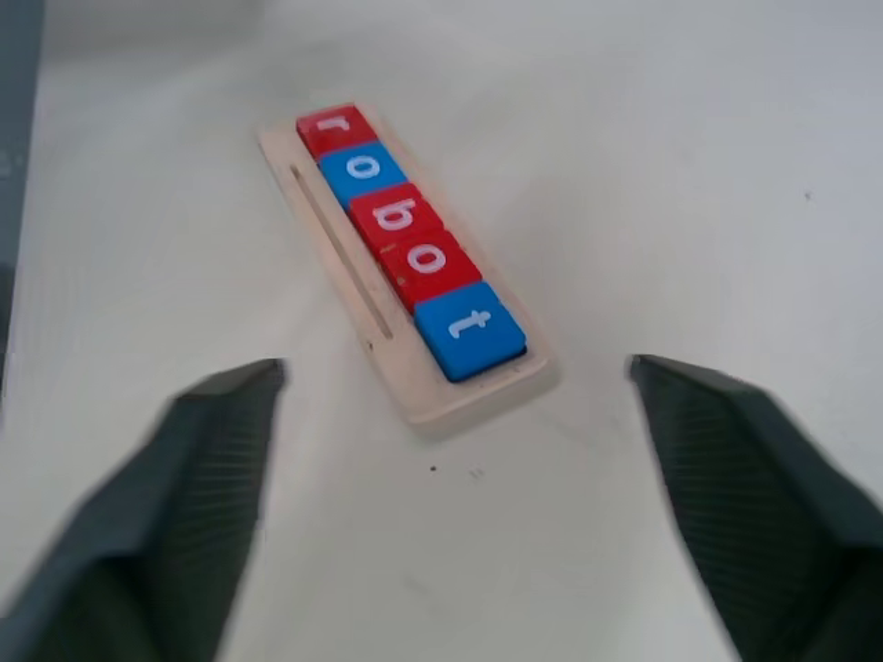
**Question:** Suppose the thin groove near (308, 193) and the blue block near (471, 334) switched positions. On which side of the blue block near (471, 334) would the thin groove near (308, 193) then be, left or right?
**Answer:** Right

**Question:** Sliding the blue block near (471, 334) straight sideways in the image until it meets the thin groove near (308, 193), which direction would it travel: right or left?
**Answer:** Left

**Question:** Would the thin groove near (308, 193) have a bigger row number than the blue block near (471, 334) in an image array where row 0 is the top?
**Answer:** No

